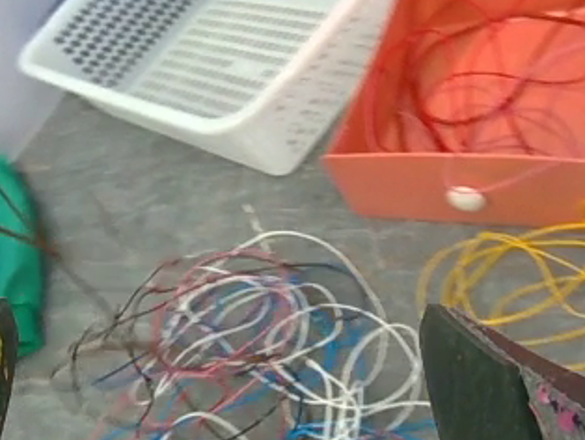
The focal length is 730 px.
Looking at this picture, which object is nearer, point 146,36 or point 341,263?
point 341,263

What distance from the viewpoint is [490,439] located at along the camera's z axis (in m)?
0.115

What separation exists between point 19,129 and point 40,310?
0.349 m

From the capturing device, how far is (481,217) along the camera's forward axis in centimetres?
47.4

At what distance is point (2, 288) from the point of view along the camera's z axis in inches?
23.42

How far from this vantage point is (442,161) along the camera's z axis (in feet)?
1.454

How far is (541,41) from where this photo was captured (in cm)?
55.5

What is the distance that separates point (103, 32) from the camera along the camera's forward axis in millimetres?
745

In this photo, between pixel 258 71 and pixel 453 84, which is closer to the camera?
pixel 453 84

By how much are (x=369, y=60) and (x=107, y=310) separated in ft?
0.962

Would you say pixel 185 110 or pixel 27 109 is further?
pixel 27 109

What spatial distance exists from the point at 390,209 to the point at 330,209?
55mm

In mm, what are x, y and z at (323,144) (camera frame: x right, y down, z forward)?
(24, -61, 595)

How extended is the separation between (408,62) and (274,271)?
0.197m

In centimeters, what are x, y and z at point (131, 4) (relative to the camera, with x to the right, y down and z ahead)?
(-17.1, -22.8, 75.9)

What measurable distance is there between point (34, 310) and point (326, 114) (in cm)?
29.3

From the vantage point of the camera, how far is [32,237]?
650mm

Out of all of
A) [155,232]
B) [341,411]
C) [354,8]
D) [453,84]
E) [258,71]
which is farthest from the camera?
[258,71]

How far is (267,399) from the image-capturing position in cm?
47.2

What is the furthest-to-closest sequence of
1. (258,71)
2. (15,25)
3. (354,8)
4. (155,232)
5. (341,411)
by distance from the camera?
(15,25)
(258,71)
(155,232)
(354,8)
(341,411)

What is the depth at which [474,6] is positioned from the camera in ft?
1.909

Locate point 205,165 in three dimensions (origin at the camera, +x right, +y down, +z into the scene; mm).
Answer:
(-78, -49, 644)

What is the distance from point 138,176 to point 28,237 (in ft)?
0.379
